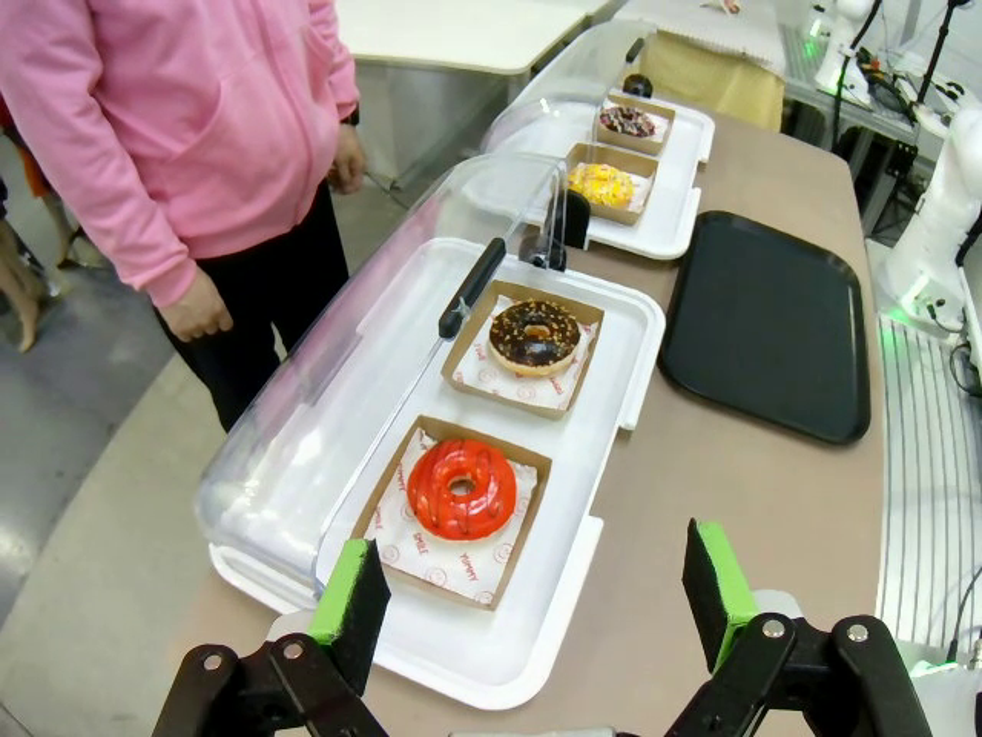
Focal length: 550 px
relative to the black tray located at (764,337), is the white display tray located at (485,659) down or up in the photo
down
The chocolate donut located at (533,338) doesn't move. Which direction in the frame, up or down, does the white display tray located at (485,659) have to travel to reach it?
up
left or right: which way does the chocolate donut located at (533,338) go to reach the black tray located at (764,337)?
right
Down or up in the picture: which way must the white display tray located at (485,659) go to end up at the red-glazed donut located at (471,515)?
up
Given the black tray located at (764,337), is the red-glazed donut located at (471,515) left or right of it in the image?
left
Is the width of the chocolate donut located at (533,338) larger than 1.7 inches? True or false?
true
